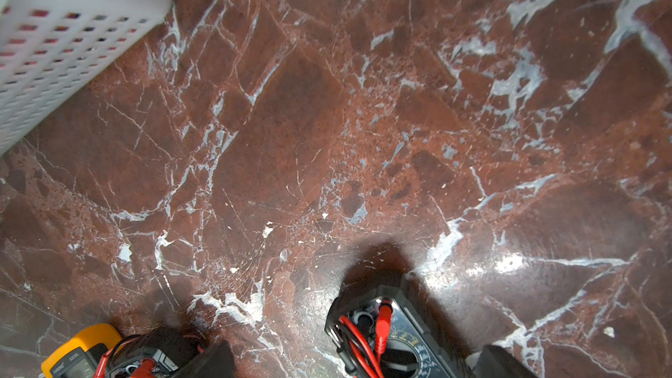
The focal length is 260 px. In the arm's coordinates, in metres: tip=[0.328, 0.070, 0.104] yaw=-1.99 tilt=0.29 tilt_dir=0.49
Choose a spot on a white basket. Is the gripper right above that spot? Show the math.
White basket: pixel (75, 17)
Going straight down, the gripper lands at: (387, 242)
Offset right in the picture ≈ -0.149 m
Offset up in the picture ≈ 0.122 m
Picture right, in the arm's axes = (cos(yaw), sin(yaw)) = (cos(-1.99), sin(-1.99)) = (-0.407, -0.913)
Picture up, in the arm's axes = (-sin(yaw), cos(yaw)) = (0.913, -0.407)
Move = offset right × picture right + offset up × picture up = -0.149 × (-0.407, -0.913) + 0.122 × (0.913, -0.407) = (0.172, 0.086) m
Goal = tip + move = (0.328, 0.070) + (0.172, 0.086) = (0.500, 0.156) m
Distance to move = √(0.172² + 0.086²) = 0.192 m
Lined up (within 0.02 m)? 0.192 ≥ 0.02, so no
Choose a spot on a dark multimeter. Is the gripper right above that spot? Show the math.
Dark multimeter: pixel (70, 367)
Going straight down, the gripper lands at: (387, 242)
Offset right in the picture ≈ -0.311 m
Offset up in the picture ≈ -0.147 m
Picture right, in the arm's axes = (cos(yaw), sin(yaw)) = (cos(-1.99), sin(-1.99)) = (-0.407, -0.913)
Picture up, in the arm's axes = (-sin(yaw), cos(yaw)) = (0.913, -0.407)
Move = offset right × picture right + offset up × picture up = -0.311 × (-0.407, -0.913) + (-0.147) × (0.913, -0.407) = (-0.008, 0.344) m
Goal = tip + move = (0.328, 0.070) + (-0.008, 0.344) = (0.320, 0.414) m
Distance to move = √((-0.008)² + 0.344²) = 0.344 m
Lined up (within 0.02 m)? 0.344 ≥ 0.02, so no
